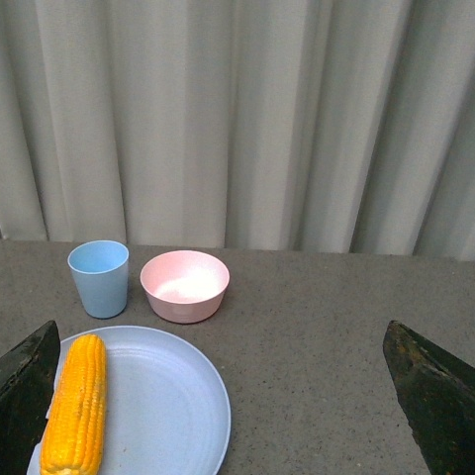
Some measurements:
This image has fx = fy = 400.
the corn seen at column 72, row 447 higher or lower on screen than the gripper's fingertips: Lower
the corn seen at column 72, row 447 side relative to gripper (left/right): Left
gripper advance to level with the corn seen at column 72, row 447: 11 centimetres
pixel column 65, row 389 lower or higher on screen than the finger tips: Lower
